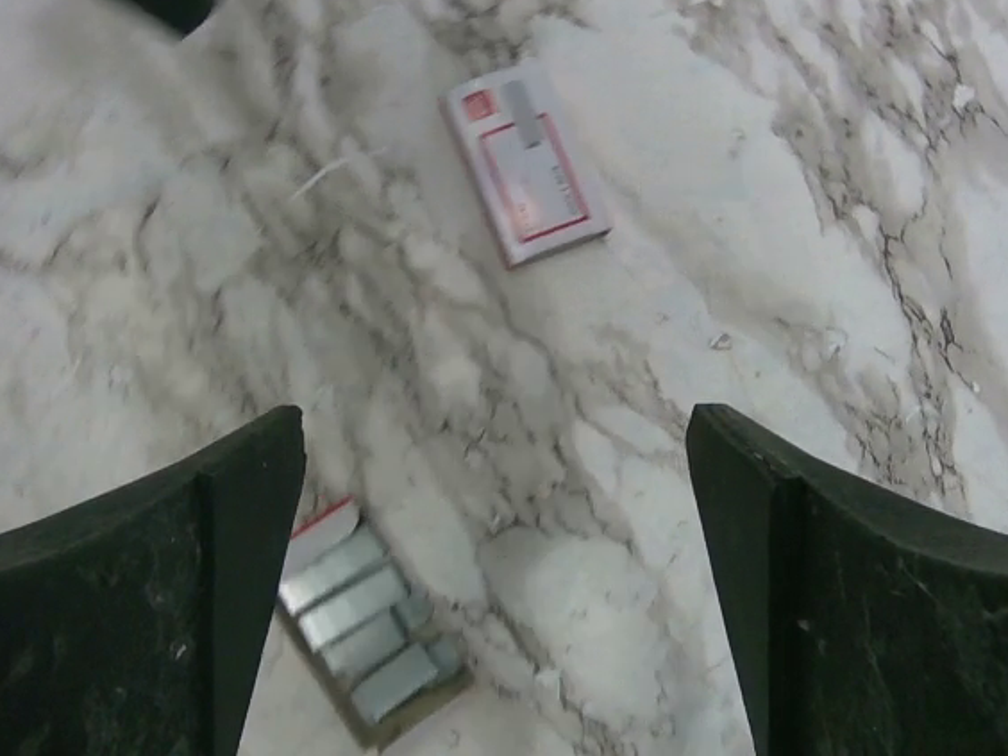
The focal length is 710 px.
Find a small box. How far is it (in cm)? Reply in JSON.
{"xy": [538, 184], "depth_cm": 24.9}
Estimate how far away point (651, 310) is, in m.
0.259
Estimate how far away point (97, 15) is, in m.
0.253
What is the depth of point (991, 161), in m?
0.285
